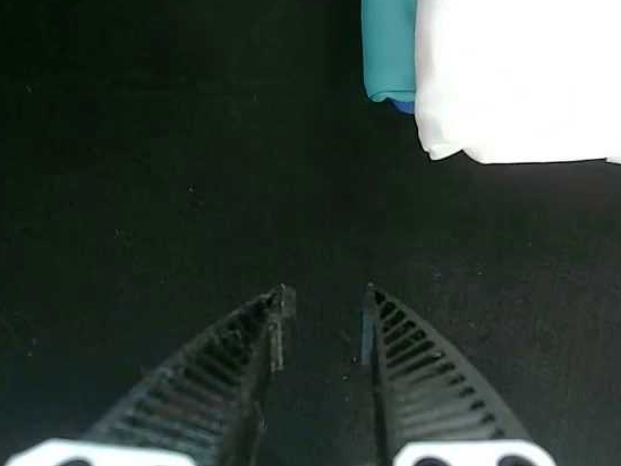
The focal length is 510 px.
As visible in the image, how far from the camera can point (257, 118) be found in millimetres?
240

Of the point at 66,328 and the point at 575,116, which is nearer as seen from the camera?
the point at 575,116

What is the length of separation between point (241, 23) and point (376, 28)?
6.7 cm

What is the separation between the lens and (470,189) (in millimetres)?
247

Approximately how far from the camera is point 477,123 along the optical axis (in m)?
0.167

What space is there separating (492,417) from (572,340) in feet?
0.638

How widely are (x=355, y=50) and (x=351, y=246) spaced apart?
0.092 meters

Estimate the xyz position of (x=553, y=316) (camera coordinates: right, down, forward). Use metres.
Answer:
(0.119, 0.041, 0.255)

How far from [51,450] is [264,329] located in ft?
0.163

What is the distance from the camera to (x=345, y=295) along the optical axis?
0.831 feet

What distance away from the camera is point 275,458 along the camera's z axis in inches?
10.47

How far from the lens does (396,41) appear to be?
0.200m

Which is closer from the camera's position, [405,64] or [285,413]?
[405,64]

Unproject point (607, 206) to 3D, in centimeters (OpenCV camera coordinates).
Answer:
(14.1, -1.2, 24.7)

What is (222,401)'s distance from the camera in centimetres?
9.4

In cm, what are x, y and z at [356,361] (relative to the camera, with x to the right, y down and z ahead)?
(2.3, 6.4, 25.8)

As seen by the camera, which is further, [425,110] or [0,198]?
[0,198]

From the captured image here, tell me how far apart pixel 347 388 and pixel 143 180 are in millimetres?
143

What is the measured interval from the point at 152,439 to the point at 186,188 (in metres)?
0.174

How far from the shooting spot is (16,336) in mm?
257

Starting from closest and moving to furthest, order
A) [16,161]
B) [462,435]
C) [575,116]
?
[462,435]
[575,116]
[16,161]

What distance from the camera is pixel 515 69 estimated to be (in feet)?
0.542

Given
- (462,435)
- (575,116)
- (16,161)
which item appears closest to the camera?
(462,435)
